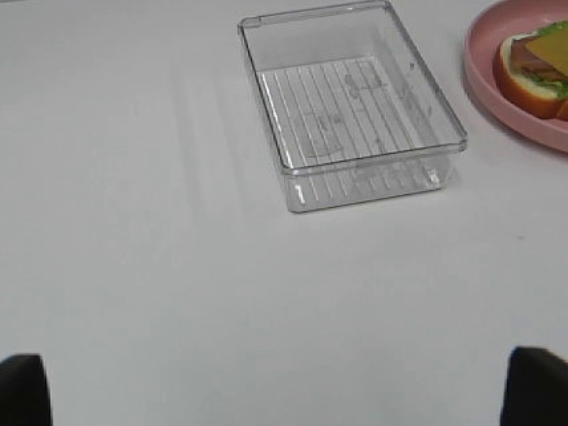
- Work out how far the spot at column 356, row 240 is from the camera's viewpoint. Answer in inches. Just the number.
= 18.1
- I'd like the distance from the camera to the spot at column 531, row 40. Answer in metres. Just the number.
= 0.560
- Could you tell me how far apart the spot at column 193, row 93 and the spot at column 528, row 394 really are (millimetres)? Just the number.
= 492
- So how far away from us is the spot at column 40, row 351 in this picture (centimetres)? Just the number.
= 40.1
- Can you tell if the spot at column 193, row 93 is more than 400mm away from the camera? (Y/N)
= Y.
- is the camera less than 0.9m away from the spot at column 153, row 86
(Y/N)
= Y.
